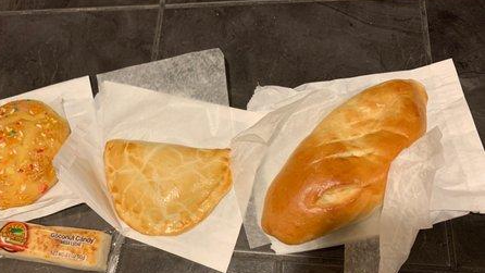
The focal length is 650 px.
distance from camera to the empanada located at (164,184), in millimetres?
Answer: Looks like 693 mm.
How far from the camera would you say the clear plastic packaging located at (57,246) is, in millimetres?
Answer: Estimated at 698 mm.
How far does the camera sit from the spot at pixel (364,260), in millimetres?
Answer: The spot at pixel (364,260) sits about 641 mm away.
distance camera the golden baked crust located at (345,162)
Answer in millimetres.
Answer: Somewhere near 618 mm.
